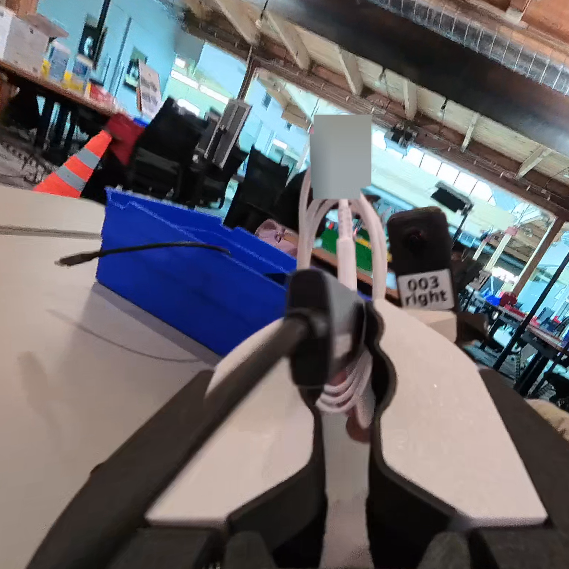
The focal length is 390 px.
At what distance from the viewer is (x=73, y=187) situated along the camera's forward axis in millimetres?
2020

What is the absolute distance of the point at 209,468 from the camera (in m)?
0.07

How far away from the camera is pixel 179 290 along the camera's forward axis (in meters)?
0.43

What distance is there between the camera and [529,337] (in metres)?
3.29

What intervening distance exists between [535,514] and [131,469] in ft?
0.23

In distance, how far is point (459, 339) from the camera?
0.19 m

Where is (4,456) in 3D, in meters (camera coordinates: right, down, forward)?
(-0.141, 0.091, 0.218)

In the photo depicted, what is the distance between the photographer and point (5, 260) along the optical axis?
444 millimetres

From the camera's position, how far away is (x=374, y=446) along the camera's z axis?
0.226 ft

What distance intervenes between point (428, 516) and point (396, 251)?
243mm

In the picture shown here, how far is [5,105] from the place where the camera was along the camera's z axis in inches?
203.17

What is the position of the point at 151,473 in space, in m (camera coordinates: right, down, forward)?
(-0.023, 0.035, 0.071)

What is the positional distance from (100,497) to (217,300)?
1.129 feet

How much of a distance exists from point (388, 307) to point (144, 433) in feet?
0.24

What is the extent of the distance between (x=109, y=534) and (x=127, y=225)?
16.46 inches

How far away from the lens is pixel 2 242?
1.587ft

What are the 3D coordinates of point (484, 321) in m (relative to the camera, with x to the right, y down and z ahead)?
(0.113, 0.021, 0.200)
